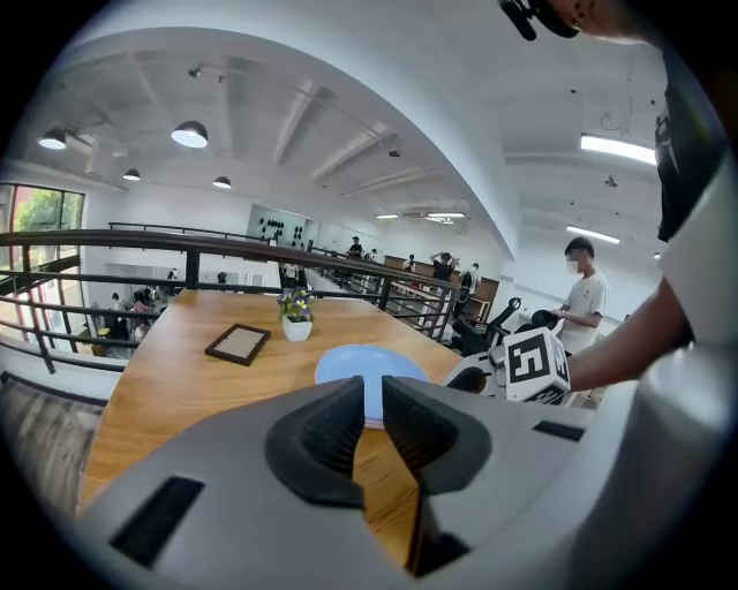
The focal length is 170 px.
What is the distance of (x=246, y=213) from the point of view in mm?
4637

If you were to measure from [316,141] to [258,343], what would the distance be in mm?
4836

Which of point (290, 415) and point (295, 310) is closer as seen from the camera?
point (290, 415)

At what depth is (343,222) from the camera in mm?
5879

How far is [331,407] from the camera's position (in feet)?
0.241

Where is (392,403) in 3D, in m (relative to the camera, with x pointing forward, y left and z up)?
(0.095, -0.014, -0.067)

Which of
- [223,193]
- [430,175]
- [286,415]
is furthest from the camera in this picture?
[223,193]

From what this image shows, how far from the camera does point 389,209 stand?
5896 millimetres

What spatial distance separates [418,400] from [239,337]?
486mm

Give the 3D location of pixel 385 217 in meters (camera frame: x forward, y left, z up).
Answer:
(5.975, -0.596, 2.777)

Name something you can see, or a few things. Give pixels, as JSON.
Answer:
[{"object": "black railing", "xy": [138, 239]}, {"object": "white ceiling", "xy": [381, 104]}, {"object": "wooden tabletop", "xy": [162, 380]}]

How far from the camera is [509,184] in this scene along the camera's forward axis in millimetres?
2566

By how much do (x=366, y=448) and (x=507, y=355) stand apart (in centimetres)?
25.3

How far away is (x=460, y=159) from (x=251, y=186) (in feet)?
18.780

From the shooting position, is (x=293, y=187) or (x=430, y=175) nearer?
(x=430, y=175)

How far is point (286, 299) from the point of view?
0.437m

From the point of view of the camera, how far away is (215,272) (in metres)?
3.951

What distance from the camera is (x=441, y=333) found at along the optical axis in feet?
7.652
